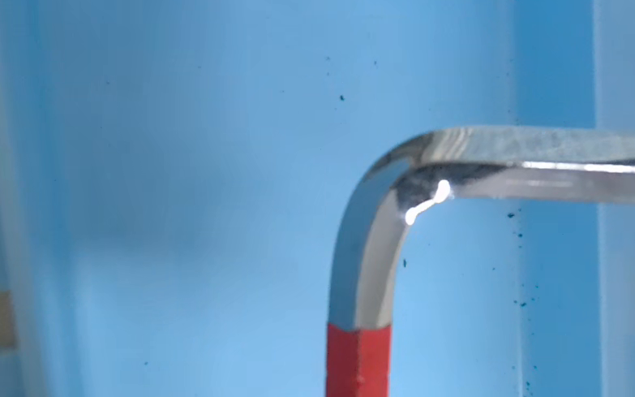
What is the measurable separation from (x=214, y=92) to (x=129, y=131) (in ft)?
0.077

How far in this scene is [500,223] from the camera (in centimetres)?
18.1

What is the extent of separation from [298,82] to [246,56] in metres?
0.015

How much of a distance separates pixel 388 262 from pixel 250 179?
0.075 meters

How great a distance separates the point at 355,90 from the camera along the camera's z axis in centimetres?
16.1

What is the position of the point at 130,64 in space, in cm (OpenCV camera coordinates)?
(-4.6, -3.0, 14.0)

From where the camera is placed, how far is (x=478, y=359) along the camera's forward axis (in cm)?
18.0

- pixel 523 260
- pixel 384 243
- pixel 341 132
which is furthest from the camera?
pixel 523 260

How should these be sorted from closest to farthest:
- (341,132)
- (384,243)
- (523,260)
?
(384,243) → (341,132) → (523,260)

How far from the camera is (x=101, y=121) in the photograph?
0.138 metres

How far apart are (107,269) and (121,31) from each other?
5.5cm

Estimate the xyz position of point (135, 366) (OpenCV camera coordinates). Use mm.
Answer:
(-47, 41, 142)

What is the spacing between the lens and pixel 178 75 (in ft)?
0.471

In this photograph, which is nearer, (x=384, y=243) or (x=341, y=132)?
(x=384, y=243)

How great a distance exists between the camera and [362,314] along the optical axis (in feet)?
0.272

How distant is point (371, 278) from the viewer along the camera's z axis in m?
0.083

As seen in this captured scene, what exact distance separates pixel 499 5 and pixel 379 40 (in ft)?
0.153

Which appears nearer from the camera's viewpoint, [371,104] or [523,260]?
[371,104]

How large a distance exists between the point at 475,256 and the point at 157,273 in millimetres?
100

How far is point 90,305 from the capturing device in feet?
0.454

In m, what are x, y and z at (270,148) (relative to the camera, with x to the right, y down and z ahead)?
(-0.013, -0.013, 0.153)

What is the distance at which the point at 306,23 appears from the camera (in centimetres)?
15.5
